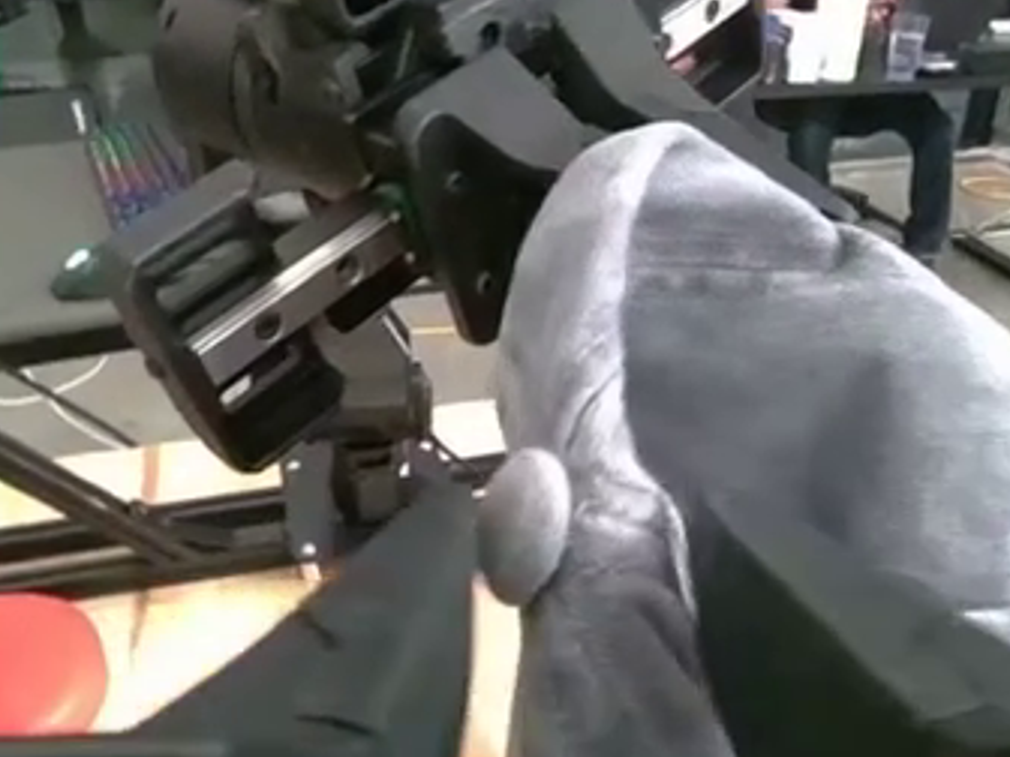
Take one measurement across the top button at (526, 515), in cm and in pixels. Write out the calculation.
Actual span ≈ 1.8 cm
Opposite edges: (526, 449), (526, 605)
Span in pixels = 605 - 449 = 156 px
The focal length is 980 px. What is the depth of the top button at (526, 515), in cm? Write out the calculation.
Depth = focal length * actual span / span in pixels = 980 * 1.8 / 156 = 11.3 cm
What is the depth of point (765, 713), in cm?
8.4
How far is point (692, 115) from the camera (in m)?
0.190
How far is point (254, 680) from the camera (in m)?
0.063
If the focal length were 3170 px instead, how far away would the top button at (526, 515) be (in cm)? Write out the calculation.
Depth = focal length * actual span / span in pixels = 3170 * 1.8 / 156 = 36.6 cm
